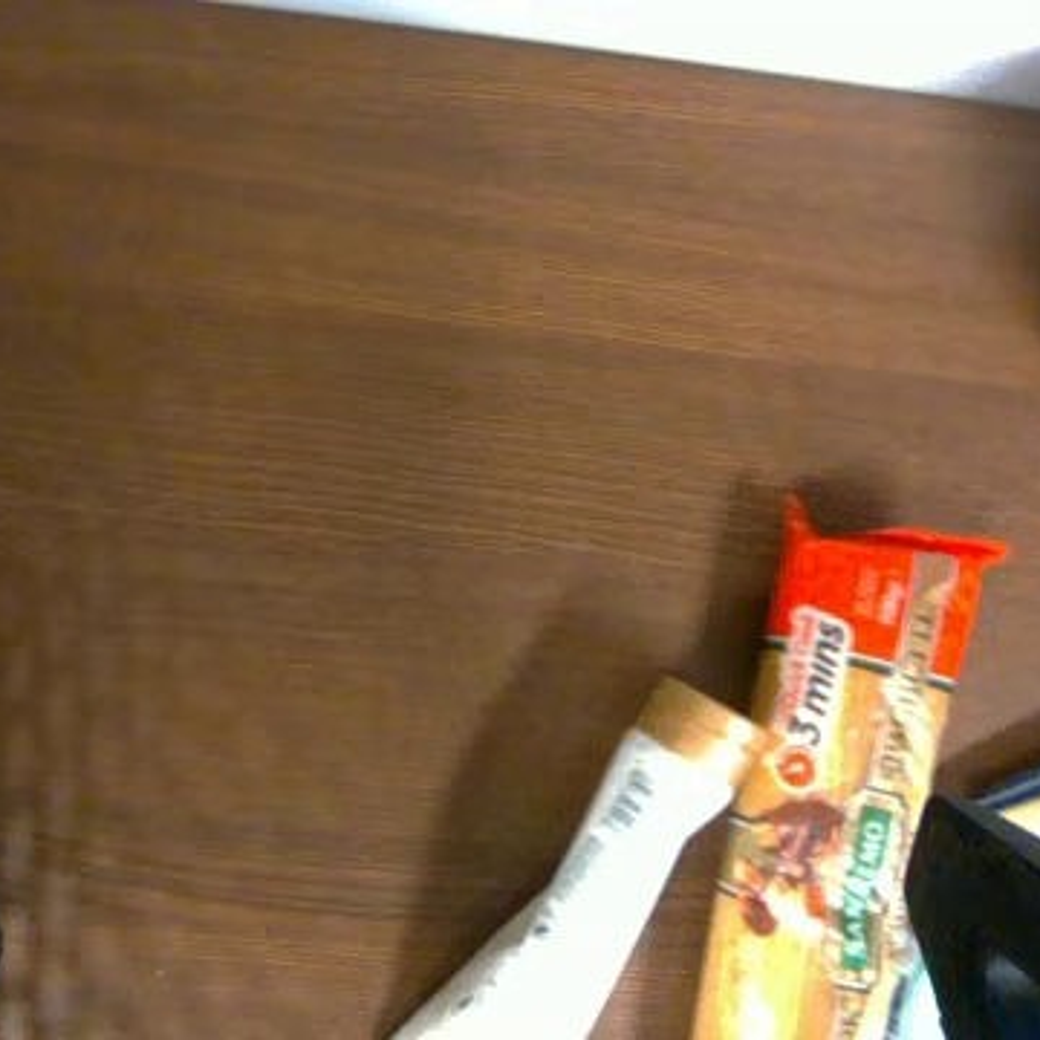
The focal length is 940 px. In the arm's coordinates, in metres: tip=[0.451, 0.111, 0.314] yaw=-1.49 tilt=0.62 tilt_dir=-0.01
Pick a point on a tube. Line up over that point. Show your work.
Tube: pixel (530, 986)
Spot straight below the gripper: (400, 715)
Error right in the picture ~ 0.054 m
Error up in the picture ~ -0.105 m
Picture right, in the arm's axes = (cos(yaw), sin(yaw)) = (cos(-1.49), sin(-1.49)) = (0.081, -0.997)
Picture up, in the arm's axes = (-sin(yaw), cos(yaw)) = (0.997, 0.081)
Move = error right * picture right + error up * picture up = 0.054 * (0.081, -0.997) + (-0.105) * (0.997, 0.081) = (-0.100, -0.062) m
New position = tip + move = (0.451, 0.111) + (-0.100, -0.062) = (0.351, 0.049) m
Distance to move = sqrt((-0.100)**2 + (-0.062)**2) = 0.118 m
Already lined up (within 0.02 m)? 0.118 >= 0.02, so no
